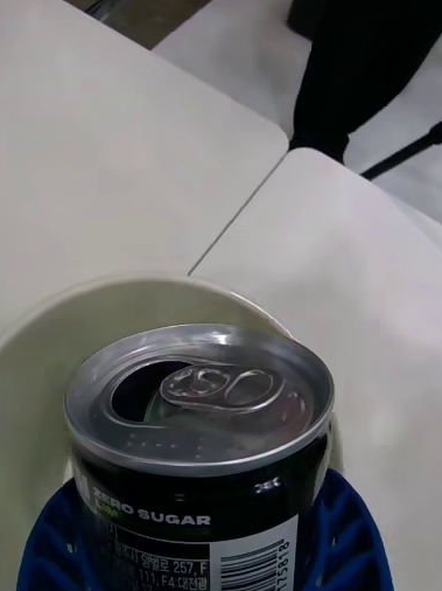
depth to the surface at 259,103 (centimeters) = 177
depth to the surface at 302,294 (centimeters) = 55
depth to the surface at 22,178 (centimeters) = 56
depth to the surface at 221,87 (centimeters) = 178
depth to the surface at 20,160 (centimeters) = 58
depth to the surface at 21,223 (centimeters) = 53
